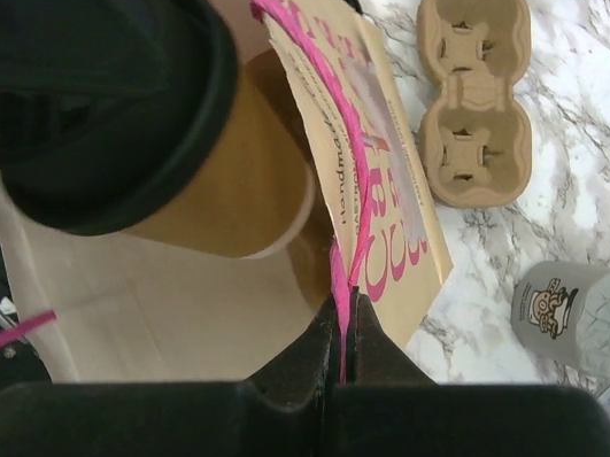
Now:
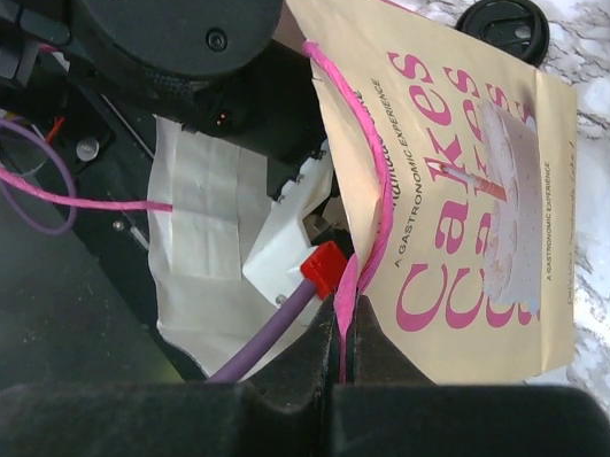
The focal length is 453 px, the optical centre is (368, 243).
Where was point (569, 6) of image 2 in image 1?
[382, 4]
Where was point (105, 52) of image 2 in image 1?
moved
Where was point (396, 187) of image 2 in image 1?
moved
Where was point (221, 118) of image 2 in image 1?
moved
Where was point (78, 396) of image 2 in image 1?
on the gripper
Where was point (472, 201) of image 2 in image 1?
moved
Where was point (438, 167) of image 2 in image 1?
moved
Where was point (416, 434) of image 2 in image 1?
on the gripper
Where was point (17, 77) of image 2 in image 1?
moved
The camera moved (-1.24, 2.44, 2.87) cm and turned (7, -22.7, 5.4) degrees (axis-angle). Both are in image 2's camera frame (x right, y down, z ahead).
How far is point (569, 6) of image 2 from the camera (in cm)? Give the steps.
Match in image 1: (382, 4)
Lens distortion: small
Corrected for the turn = (382, 4) rotated by (-7, 22.7, -5.4) degrees = (546, 46)
Parallax in y = 46 - 6 = 40 px
Pixels from centre = 46 - 243 = -197 px
Depth = (focal length * move down - pixels from centre * move ahead) / parallax = (453 * 2.44 - (-197) * 2.87) / 40 = (1105.32 - (-565.39)) / 40 = 1670.71 / 40 = 41.8 cm
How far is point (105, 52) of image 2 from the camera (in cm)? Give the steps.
Match in image 1: it moved, so can't triangulate
Depth by eye ~ 14.0 cm
